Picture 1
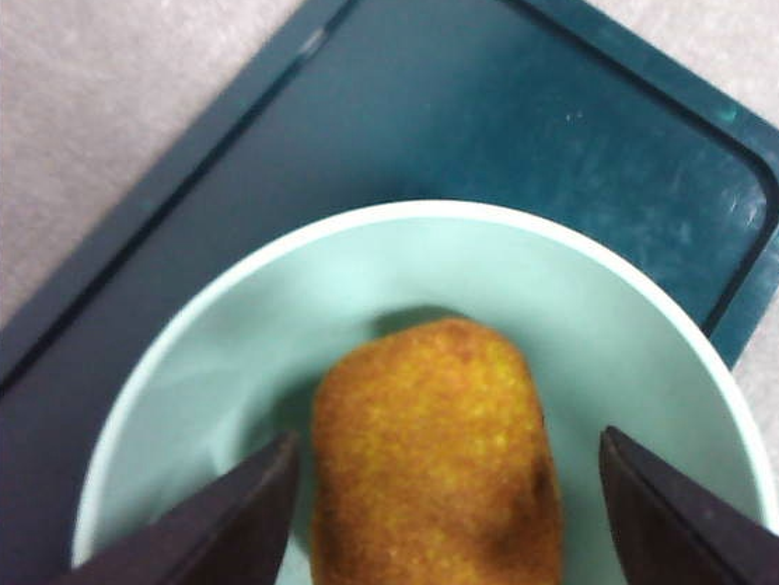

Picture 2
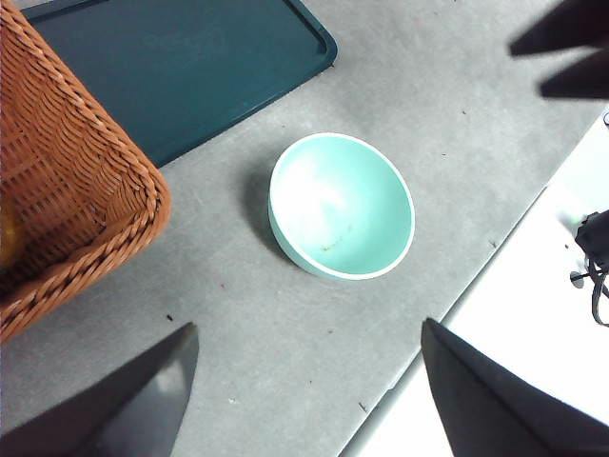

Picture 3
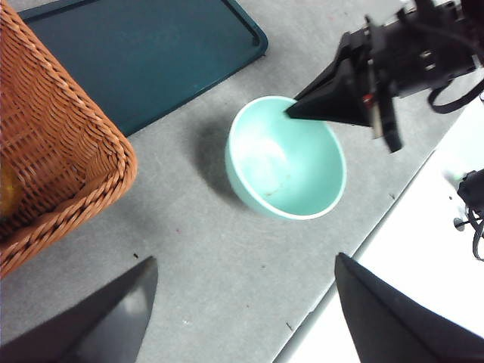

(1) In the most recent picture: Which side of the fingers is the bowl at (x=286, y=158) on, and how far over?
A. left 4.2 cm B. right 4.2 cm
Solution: B.
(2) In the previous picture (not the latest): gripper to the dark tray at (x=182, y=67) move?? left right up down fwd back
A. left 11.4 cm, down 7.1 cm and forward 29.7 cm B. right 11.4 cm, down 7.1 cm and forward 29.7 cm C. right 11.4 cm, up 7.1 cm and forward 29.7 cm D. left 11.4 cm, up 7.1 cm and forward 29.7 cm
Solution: D.
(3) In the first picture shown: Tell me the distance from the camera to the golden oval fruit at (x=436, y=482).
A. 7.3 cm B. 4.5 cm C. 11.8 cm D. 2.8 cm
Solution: C.
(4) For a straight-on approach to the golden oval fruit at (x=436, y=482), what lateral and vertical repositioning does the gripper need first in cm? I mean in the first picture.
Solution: Left 0.4 cm and down 0.3 cm
